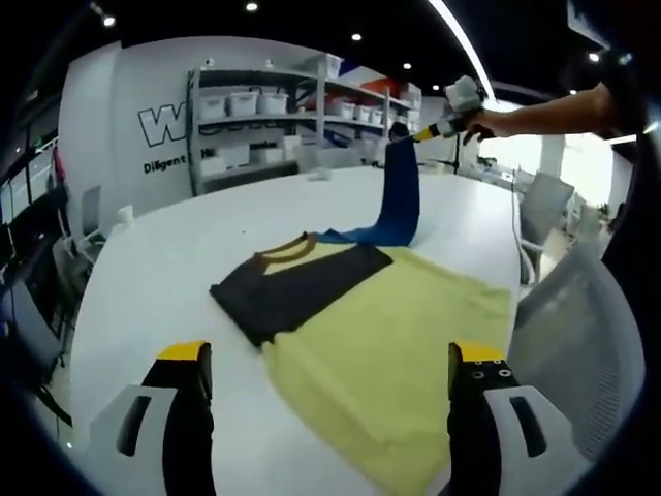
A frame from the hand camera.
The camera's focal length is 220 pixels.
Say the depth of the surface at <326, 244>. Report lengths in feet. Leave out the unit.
1.5
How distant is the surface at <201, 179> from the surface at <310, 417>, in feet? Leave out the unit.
7.0
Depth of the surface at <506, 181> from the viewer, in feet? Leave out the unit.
7.7
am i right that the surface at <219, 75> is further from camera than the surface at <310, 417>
yes
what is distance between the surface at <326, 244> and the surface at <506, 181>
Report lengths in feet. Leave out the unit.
10.6
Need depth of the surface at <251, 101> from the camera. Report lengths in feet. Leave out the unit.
5.7
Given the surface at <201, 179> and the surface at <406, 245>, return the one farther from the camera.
surface at <201, 179>
